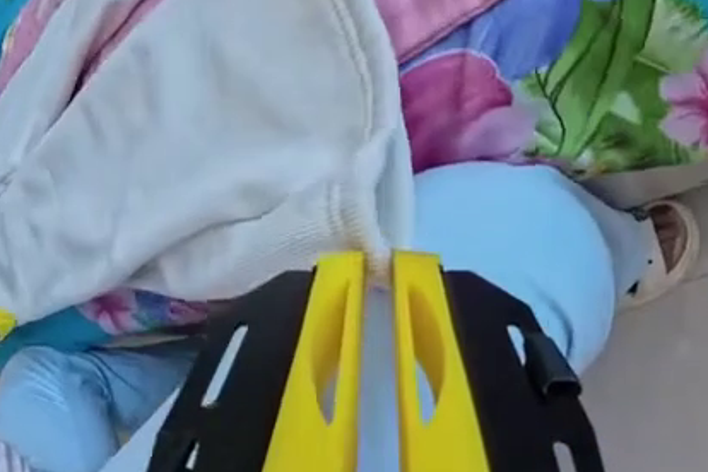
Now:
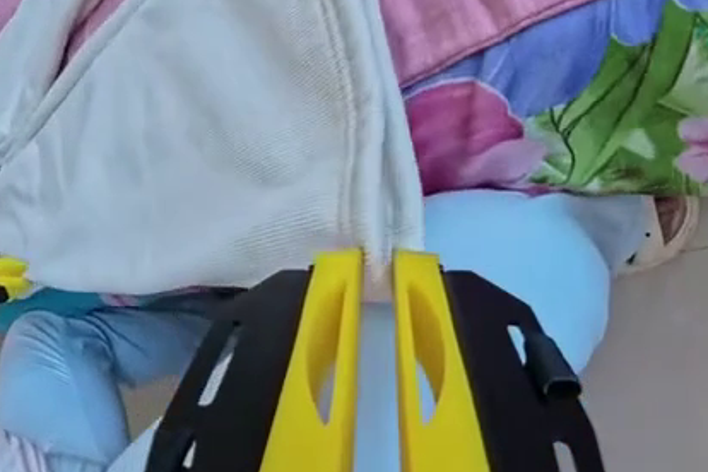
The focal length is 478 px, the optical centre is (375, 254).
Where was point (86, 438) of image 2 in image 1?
[77, 461]
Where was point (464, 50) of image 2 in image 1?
[452, 22]
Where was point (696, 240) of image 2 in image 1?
[699, 266]
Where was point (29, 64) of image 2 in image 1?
[44, 95]
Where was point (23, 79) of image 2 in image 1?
[36, 110]
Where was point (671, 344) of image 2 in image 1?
[681, 372]
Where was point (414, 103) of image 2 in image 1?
[409, 79]
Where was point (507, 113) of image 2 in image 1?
[495, 78]
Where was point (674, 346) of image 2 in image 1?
[684, 373]
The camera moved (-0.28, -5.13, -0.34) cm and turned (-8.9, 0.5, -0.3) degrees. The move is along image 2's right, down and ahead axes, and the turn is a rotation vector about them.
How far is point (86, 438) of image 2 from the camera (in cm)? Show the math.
In image 1: (77, 461)
Lens distortion: too large to triangulate
Depth by eye: about 46.3 cm
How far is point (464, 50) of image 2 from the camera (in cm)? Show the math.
In image 1: (452, 22)
Lens distortion: too large to triangulate
Depth by eye: about 19.0 cm
